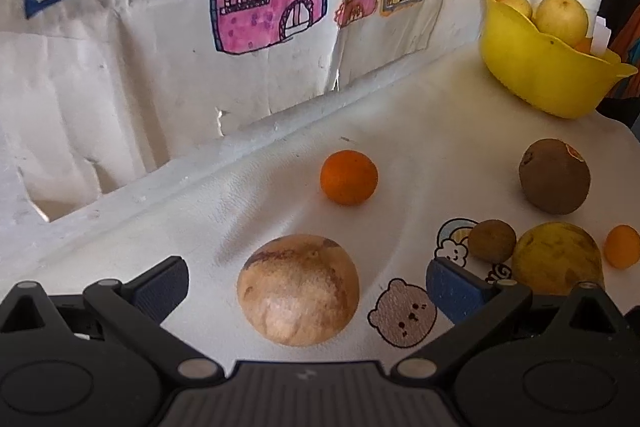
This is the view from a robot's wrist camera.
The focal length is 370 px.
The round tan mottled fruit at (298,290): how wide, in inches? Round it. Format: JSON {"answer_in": 2}
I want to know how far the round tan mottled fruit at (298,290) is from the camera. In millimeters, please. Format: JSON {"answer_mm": 135}
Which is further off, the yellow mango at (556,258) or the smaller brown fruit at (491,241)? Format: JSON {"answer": "smaller brown fruit"}
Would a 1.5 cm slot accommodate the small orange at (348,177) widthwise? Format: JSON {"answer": false}
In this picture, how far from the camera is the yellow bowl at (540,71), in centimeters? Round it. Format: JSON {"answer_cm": 32}
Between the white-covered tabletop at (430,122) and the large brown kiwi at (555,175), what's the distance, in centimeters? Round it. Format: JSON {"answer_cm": 12}
